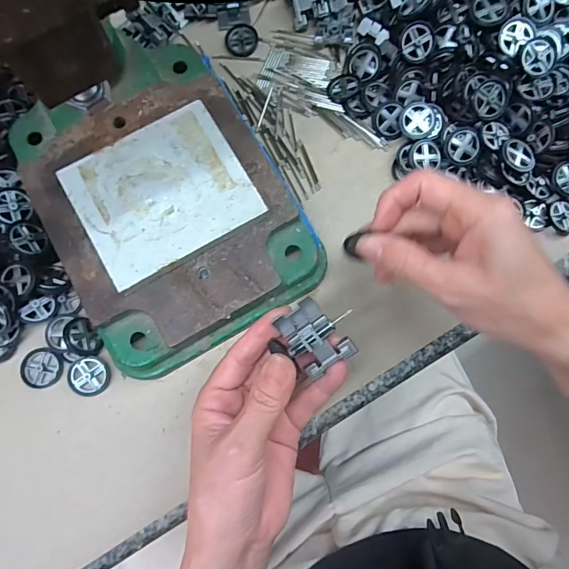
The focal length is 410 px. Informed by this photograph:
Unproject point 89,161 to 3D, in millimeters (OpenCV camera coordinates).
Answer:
(-129, -81, 269)

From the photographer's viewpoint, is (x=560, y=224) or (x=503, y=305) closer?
(x=503, y=305)

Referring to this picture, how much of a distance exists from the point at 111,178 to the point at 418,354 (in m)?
0.244

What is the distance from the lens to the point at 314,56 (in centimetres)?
34.4

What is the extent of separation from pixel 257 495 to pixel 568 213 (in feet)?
0.974

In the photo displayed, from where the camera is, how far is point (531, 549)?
35.4cm

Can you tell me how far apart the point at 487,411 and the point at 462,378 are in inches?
1.86

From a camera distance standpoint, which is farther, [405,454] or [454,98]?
[405,454]

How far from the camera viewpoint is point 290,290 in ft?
0.959

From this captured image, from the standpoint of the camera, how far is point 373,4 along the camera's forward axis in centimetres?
33.3

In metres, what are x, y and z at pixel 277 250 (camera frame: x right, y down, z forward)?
(-0.005, -0.024, 0.283)

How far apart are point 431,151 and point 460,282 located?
0.484ft

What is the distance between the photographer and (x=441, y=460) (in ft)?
1.335

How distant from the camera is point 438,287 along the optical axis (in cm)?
21.4

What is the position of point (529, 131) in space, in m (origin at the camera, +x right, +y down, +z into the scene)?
(0.182, -0.114, 0.303)

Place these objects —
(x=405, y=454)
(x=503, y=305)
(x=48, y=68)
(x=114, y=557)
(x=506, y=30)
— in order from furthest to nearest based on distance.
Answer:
(x=405, y=454), (x=506, y=30), (x=114, y=557), (x=503, y=305), (x=48, y=68)

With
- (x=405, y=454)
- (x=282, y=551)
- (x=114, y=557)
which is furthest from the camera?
(x=405, y=454)

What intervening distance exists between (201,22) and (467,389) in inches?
17.84

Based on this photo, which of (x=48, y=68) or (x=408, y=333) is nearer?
(x=48, y=68)

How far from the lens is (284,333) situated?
0.243 m

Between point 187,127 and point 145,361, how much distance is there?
0.157 metres

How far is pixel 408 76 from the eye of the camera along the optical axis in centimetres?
31.6

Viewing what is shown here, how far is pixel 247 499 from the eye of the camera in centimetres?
21.2
